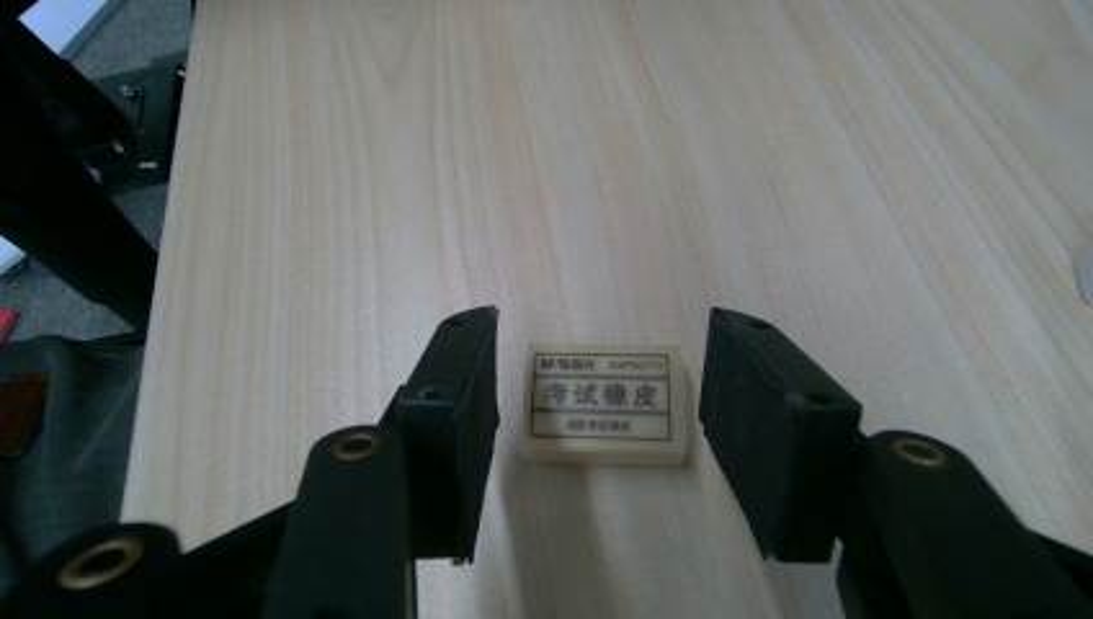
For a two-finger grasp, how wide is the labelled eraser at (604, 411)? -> About 3.1 centimeters, judging by the image.
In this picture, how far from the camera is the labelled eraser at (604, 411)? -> I'd estimate 11.0 centimeters.
